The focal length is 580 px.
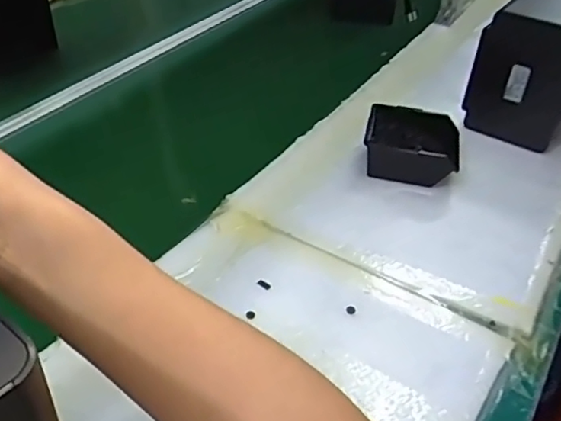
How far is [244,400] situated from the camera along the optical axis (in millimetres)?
275

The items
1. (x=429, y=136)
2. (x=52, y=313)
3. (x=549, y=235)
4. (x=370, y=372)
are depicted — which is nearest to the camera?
(x=52, y=313)

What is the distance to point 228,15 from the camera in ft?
4.538

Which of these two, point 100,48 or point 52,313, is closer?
point 52,313

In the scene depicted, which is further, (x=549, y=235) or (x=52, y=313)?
(x=549, y=235)

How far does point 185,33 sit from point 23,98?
402 mm

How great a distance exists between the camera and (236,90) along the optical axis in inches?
69.91

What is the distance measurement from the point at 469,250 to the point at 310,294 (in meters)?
0.261

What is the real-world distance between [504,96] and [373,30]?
1.821 ft

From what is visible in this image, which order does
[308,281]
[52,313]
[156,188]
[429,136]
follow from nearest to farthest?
[52,313], [308,281], [429,136], [156,188]

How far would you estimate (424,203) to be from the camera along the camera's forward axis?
0.828m

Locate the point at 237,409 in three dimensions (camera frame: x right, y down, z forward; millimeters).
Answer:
(-21, 95, 275)

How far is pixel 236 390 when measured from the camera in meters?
0.275

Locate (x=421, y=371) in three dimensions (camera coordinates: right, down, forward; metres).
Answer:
(0.141, 0.162, 0.586)

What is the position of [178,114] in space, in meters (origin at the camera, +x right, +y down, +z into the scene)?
(-0.330, -0.309, 1.890)

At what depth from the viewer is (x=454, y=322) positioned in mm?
644

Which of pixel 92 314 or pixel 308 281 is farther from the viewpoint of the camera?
pixel 308 281

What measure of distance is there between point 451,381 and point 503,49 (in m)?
0.525

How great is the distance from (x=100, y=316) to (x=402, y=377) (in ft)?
1.294

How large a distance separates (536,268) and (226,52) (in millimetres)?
1232

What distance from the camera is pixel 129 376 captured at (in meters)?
0.277

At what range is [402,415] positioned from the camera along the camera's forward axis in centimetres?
54.2

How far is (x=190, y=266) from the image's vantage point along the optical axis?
68.5cm
